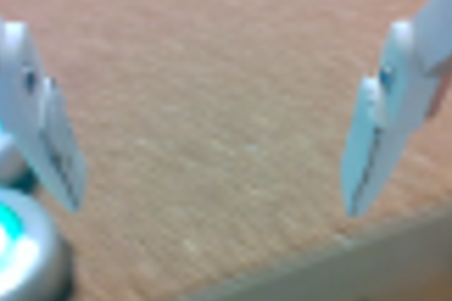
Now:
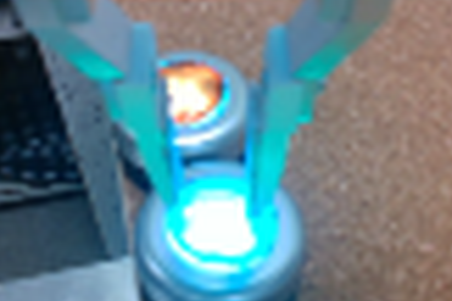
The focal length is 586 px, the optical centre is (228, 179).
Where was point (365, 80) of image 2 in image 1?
[119, 52]
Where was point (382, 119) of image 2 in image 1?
[128, 74]
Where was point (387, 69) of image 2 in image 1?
[138, 44]
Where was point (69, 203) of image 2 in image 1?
out of view
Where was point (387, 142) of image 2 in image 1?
[130, 87]
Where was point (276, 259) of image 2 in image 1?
out of view
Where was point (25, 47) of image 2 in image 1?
out of view
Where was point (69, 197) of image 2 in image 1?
out of view
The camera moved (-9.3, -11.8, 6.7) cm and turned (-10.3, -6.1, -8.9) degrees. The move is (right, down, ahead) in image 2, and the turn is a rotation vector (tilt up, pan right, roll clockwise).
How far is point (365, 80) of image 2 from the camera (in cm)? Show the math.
Same point in image 1: (119, 52)
Lens distortion: small
With the camera's turn undone = (119, 52) rotated by (10.3, 6.1, 8.9) degrees = (208, -73)
Disparity in x = 208 - 365 = -157 px
Pixels from centre = 208 - 228 = -20 px
Depth = (focal length * move right - pixels from centre * move ahead) / disparity = (586 * (-9.3) - (-20) * 6.7) / (-157) = (-5449.8 - (-134)) / (-157) = -5315.8 / (-157) = 33.9 cm
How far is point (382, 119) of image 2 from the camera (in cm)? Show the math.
Same point in image 1: (128, 74)
Lens distortion: small
With the camera's turn undone = (128, 74) rotated by (10.3, 6.1, 8.9) degrees = (214, -48)
Disparity in x = 214 - 382 = -168 px
Pixels from centre = 214 - 228 = -14 px
Depth = (focal length * move right - pixels from centre * move ahead) / disparity = (586 * (-9.3) - (-14) * 6.7) / (-168) = (-5449.8 - (-93.8)) / (-168) = -5356 / (-168) = 31.9 cm
